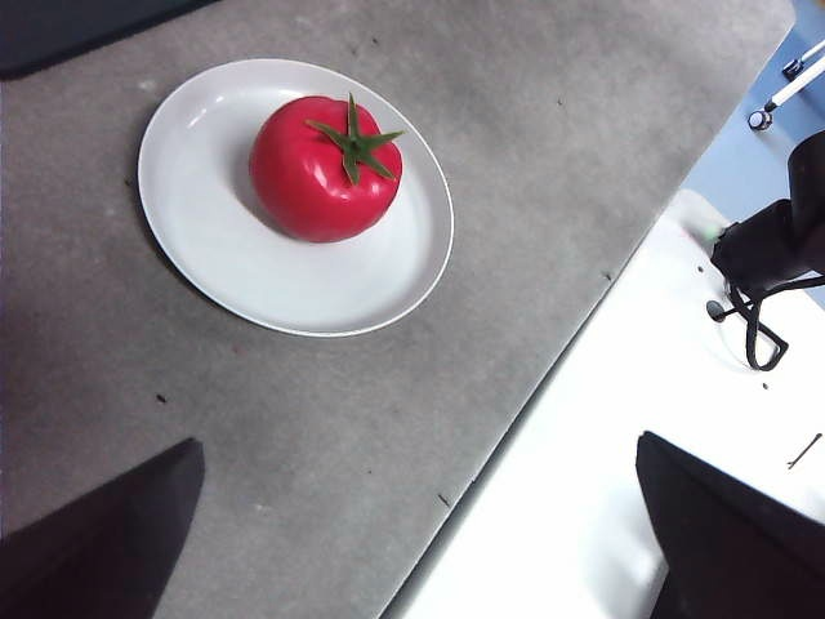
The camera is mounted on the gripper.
For my lab report, what is the width of the plate at (351, 286)?
A) 112 millimeters
B) 186 millimeters
B
Does the tomato at (325, 173) surpass 40 millimeters in width?
A) No
B) Yes
B
What's the spatial distance between the plate at (351, 286) and the tomato at (325, 173)?
A) 151 millimeters
B) 74 millimeters
B
